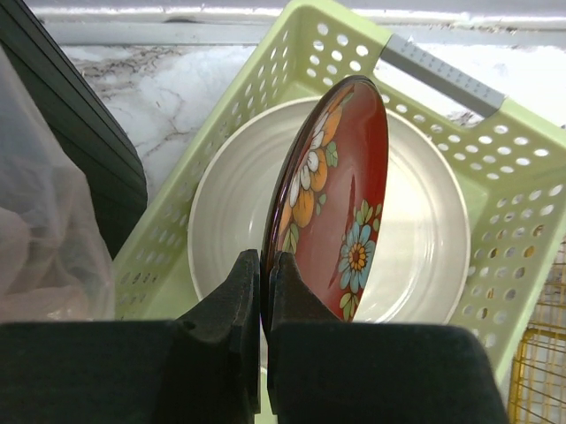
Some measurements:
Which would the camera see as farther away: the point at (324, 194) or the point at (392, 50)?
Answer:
The point at (392, 50)
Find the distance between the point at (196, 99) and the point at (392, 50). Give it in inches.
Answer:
Approx. 6.3 in
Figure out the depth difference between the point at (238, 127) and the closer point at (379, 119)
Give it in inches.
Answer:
Approx. 1.5 in
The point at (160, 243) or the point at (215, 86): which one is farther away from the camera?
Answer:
The point at (215, 86)
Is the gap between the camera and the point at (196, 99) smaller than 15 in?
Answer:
Yes
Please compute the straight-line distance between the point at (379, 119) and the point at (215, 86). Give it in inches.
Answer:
Approx. 6.1 in
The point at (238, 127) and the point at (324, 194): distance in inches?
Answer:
Approx. 3.8 in
